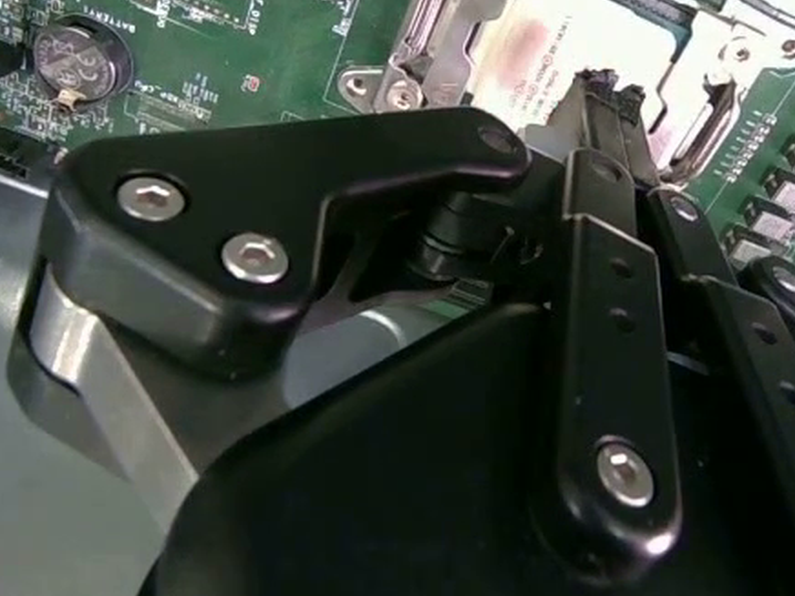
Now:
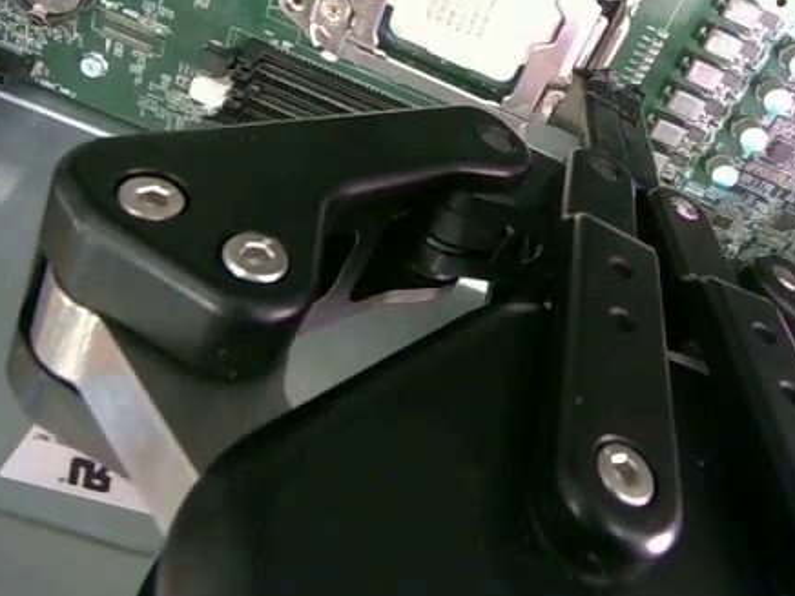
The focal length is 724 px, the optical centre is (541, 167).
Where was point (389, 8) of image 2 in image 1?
[467, 96]
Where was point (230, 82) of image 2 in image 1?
hidden
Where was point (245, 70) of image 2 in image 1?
hidden
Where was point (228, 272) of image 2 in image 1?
on the gripper
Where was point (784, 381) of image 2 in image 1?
on the gripper
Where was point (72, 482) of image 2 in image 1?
out of view
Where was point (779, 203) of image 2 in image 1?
out of view
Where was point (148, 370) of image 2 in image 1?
on the gripper
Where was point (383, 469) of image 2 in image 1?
on the gripper
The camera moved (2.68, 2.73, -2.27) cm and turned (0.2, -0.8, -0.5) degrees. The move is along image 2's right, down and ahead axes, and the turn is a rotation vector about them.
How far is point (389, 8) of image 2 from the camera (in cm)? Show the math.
Match in image 1: (467, 96)
Lens distortion: small
Corrected for the turn = (467, 96) rotated by (-0.2, 0.8, 0.5) degrees = (478, 98)
Shift in y = 98 - 8 = 90 px
Pixels from centre = 98 - 167 = -69 px
Depth = (focal length * move down - pixels from centre * move ahead) / shift = (724 * 2.73 - (-69) * (-2.27)) / 90 = (1976.52 - 156.63) / 90 = 1819.89 / 90 = 20.2 cm
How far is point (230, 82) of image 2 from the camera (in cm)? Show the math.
Match in image 1: hidden, so can't triangulate
Depth ~ 20.7 cm
